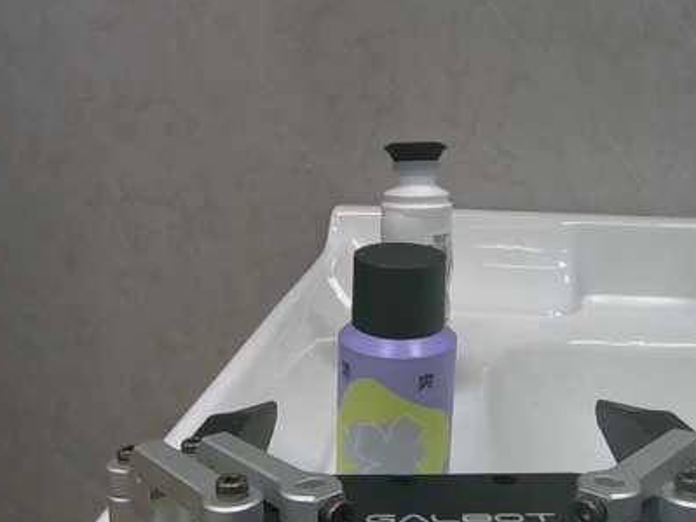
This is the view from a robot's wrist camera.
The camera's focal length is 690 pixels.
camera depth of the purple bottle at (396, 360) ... 226 mm.
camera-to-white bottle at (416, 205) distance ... 364 mm.
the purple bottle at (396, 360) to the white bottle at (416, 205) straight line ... 153 mm.
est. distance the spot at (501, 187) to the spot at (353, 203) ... 132 mm.
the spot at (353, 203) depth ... 613 mm.
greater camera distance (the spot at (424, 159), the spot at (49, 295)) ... The spot at (49, 295).
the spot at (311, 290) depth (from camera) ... 461 mm.
